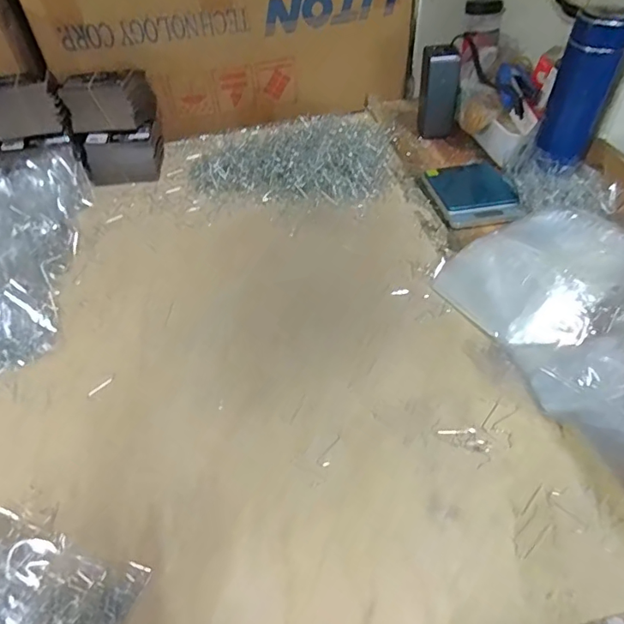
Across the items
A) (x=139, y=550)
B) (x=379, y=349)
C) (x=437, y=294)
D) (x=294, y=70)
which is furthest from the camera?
(x=294, y=70)

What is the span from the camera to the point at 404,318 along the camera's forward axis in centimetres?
52.3

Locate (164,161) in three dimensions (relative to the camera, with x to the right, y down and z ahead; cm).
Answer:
(-23.4, -23.8, 76.7)

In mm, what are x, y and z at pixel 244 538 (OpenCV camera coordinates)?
(-53, 179, 384)

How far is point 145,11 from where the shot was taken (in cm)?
67.0

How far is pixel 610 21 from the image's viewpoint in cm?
52.5

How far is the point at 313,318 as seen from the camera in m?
0.541

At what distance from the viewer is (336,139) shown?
649mm

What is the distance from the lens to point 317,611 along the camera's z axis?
1.160 ft

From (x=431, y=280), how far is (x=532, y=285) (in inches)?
4.30

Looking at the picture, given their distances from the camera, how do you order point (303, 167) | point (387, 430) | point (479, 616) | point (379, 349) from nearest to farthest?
point (479, 616)
point (387, 430)
point (379, 349)
point (303, 167)

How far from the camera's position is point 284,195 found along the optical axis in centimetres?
68.9

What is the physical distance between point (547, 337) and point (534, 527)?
0.187 meters

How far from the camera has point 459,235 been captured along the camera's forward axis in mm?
619

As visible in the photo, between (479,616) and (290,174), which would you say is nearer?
(479,616)

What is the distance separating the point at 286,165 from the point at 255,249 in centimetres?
14.8

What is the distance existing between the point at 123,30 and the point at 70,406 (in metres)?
0.534

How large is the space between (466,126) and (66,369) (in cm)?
62.4

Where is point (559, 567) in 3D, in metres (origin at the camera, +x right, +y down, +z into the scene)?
(0.188, 0.193, 0.368)

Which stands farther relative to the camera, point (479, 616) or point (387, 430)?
point (387, 430)

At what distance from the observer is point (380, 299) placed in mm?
547

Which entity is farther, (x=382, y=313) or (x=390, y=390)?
(x=382, y=313)

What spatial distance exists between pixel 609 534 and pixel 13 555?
462 mm
